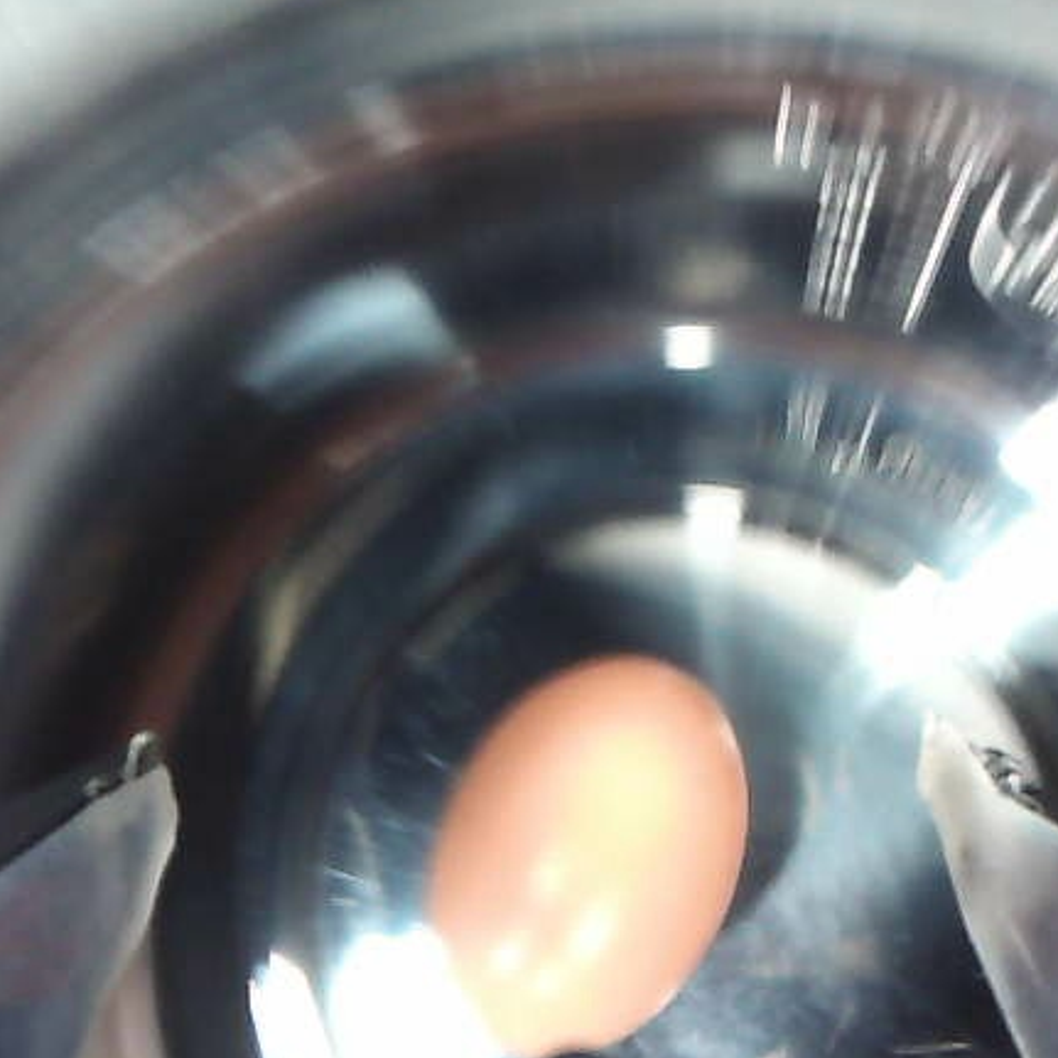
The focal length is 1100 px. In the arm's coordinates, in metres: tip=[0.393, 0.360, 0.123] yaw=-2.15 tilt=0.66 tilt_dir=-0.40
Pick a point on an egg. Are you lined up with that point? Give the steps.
Egg: at (590, 853)
Where the gripper would land if lowered vertically: (576, 779)
Offset right in the picture ~ 0.002 m
Offset up in the picture ~ -0.011 m
Picture right, in the arm's axes = (cos(yaw), sin(yaw)) = (cos(-2.15), sin(-2.15)) = (-0.547, -0.837)
Picture up, in the arm's axes = (-sin(yaw), cos(yaw)) = (0.837, -0.547)
Move = offset right * picture right + offset up * picture up = 0.002 * (-0.547, -0.837) + (-0.011) * (0.837, -0.547) = (-0.010, 0.004) m
New position = tip + move = (0.393, 0.360) + (-0.010, 0.004) = (0.383, 0.364) m
Length of the move = sqrt((-0.010)**2 + 0.004**2) = 0.011 m
Lined up (within 0.02 m)? 0.011 < 0.02, so yes
